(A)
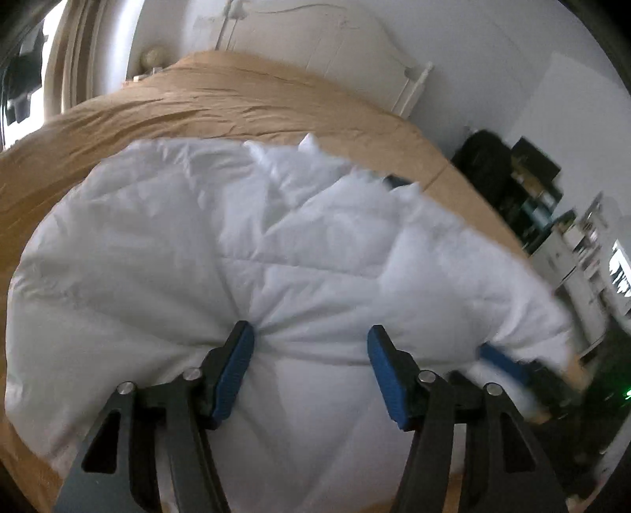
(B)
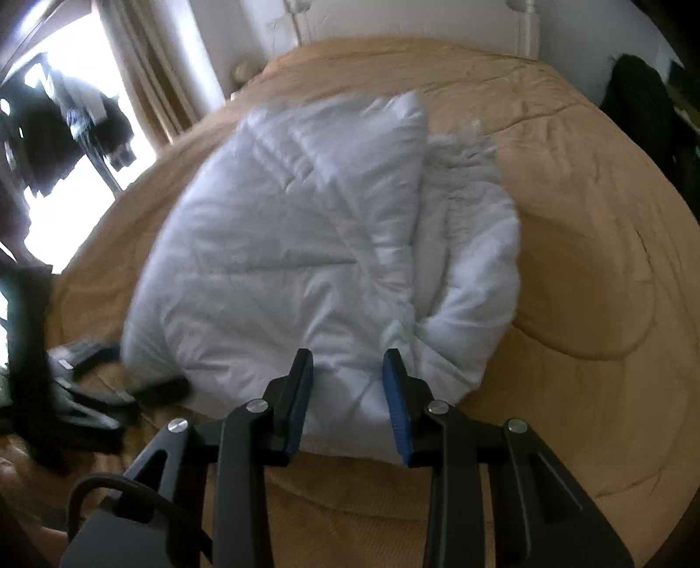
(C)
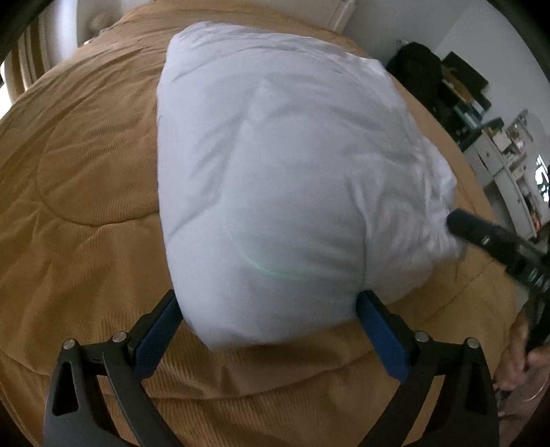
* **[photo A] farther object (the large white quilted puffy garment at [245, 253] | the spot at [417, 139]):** the spot at [417, 139]
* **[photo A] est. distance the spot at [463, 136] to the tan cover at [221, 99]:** 2134 mm
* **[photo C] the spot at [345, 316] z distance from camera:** 111 mm
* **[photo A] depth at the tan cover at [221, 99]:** 539 mm
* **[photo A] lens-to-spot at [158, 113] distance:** 365 mm
